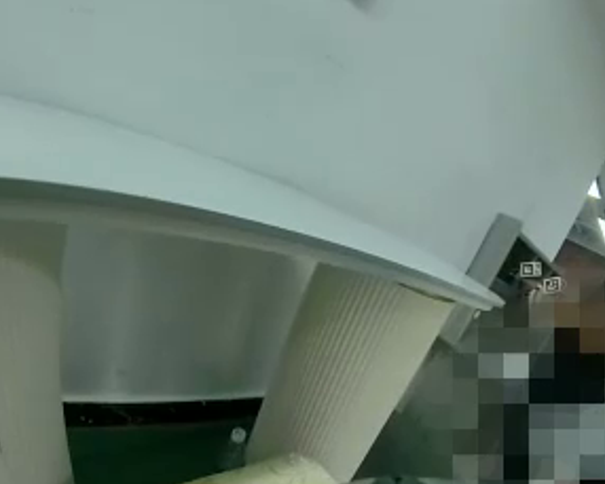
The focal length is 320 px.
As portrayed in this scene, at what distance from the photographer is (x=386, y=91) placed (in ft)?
2.90

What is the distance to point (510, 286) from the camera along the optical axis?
1353mm

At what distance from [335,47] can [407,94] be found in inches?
10.38

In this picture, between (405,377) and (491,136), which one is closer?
(405,377)

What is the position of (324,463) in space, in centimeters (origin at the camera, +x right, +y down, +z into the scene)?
(2.5, 48.5, 60.3)

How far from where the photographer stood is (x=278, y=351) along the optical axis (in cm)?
104.1

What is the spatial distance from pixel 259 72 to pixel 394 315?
0.61m

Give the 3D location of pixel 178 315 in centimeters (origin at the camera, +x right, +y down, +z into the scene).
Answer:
(-33.1, 18.2, 84.8)

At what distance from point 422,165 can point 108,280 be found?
947 mm

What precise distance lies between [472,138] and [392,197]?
420mm

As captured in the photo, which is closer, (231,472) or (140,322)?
(231,472)

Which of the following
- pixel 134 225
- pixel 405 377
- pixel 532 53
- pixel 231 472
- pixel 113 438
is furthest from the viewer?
pixel 532 53

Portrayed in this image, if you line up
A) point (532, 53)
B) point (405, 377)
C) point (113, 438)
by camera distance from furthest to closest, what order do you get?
1. point (532, 53)
2. point (113, 438)
3. point (405, 377)

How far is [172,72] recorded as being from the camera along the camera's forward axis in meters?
0.67

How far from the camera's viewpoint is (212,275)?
2.816 feet

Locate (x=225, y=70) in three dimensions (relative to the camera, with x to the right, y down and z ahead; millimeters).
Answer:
(-177, -371, 711)

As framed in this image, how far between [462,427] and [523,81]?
1632 mm

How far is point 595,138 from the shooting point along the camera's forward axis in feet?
5.11

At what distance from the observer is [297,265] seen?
0.96 meters

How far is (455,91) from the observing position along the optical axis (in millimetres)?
980

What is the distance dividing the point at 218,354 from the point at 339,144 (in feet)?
2.25

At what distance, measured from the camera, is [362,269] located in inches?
14.22

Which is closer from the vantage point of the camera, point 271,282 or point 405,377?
point 405,377
